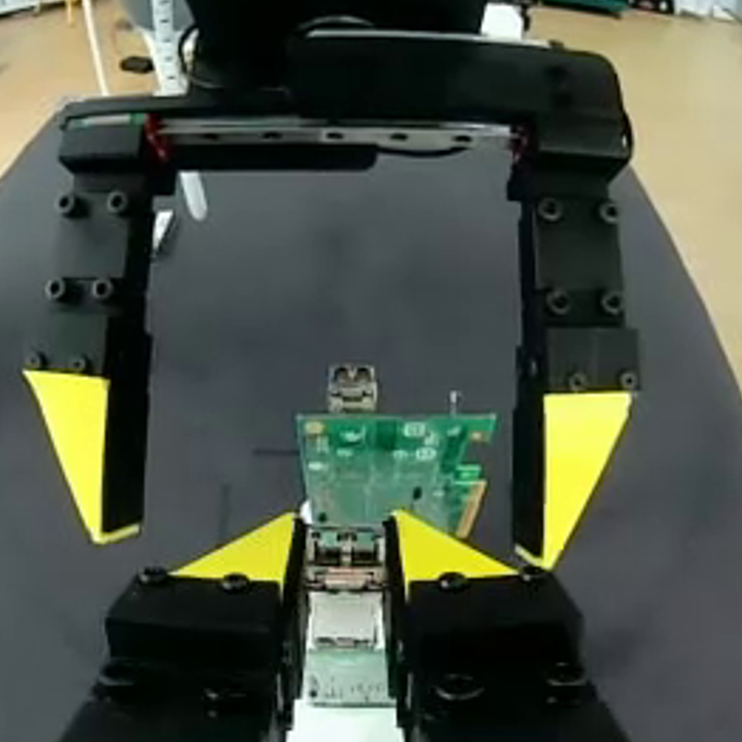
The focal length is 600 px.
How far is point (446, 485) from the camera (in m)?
0.217
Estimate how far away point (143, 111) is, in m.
0.131
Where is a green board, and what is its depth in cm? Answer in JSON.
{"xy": [369, 465], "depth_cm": 20.7}
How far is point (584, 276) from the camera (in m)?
0.118
